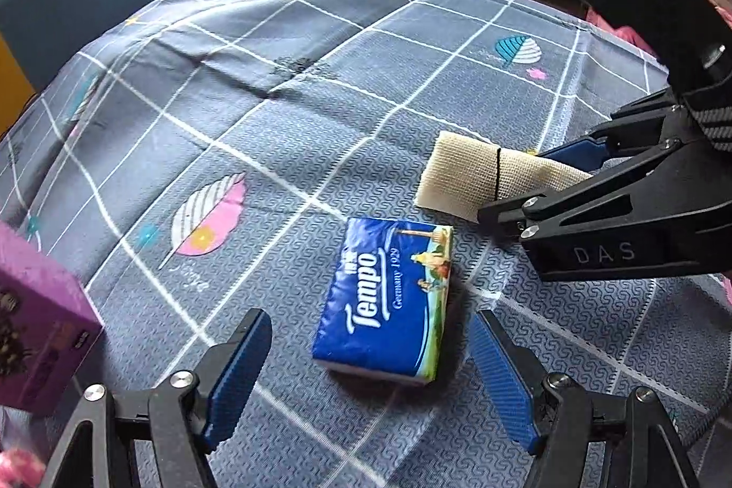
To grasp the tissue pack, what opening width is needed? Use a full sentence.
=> The tissue pack measures 2.0 inches across.
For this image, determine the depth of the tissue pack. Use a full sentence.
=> The estimated depth of the tissue pack from the camera is 5.2 inches.
